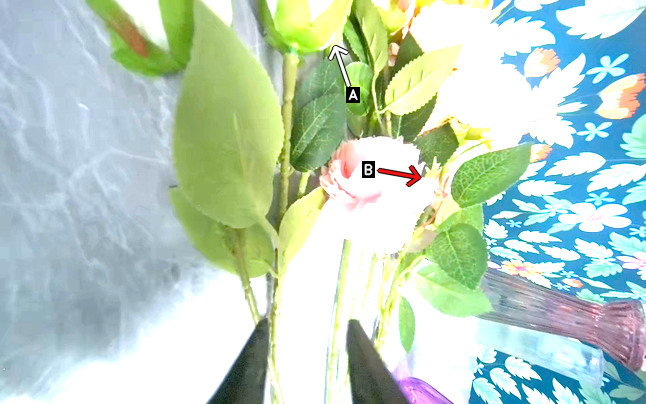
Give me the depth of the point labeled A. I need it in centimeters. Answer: 13.0 cm.
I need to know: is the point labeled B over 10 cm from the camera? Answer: Yes.
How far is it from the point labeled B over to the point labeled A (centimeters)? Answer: 8.6 cm.
